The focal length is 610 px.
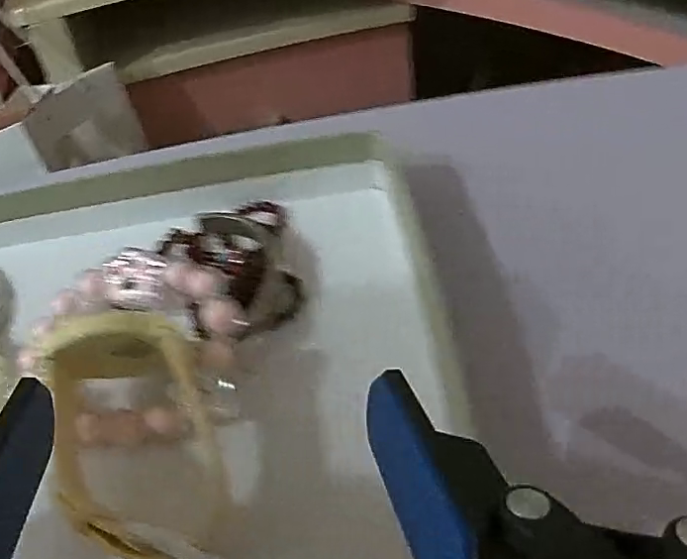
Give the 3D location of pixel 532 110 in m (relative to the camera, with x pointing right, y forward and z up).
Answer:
(0.096, 0.285, 0.080)

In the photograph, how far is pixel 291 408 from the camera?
19.6 cm

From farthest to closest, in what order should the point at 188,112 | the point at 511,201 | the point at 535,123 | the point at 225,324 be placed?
the point at 188,112 > the point at 535,123 > the point at 511,201 > the point at 225,324

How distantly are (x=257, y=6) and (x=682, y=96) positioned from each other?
453 millimetres

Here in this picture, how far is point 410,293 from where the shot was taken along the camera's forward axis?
0.718 ft

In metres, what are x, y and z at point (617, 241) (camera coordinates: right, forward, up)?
(0.111, 0.229, 0.013)

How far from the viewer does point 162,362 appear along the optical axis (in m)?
0.182

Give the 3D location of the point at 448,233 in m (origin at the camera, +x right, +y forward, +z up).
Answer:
(0.042, 0.240, 0.018)

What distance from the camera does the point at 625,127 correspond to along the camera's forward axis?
0.893 ft

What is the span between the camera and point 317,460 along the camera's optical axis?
18.4cm

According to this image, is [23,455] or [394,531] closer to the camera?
[23,455]

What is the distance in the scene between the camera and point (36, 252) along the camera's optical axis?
25.0cm

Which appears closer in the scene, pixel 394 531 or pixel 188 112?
pixel 394 531

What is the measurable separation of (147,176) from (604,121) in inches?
8.59

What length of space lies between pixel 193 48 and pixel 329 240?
0.417 metres

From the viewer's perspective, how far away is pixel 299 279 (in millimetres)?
225

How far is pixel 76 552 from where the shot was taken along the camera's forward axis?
165 mm

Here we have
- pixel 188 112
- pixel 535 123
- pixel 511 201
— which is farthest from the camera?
pixel 188 112

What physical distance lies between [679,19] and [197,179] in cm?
48.1

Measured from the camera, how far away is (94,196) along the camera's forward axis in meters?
0.249

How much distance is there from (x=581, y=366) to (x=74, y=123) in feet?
1.663

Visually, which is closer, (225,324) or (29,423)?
(29,423)
